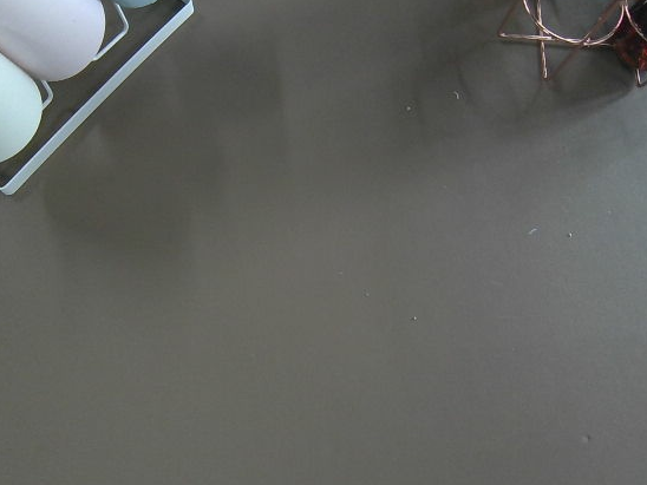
Operator: Compare pixel (267, 277) with pixel (533, 73): which one is closer to the camera?
Robot: pixel (267, 277)
Operator: So how far away from us is pixel (396, 128) in this picture? No need to be exact.
Robot: ~479 millimeters
Operator: Please verify whether the lens is less than 890 millimeters from pixel (37, 292). (yes/no)
Robot: yes
Operator: Tell me the distance between the camera and pixel (307, 476). No need to be exact.
Robot: ~402 millimeters
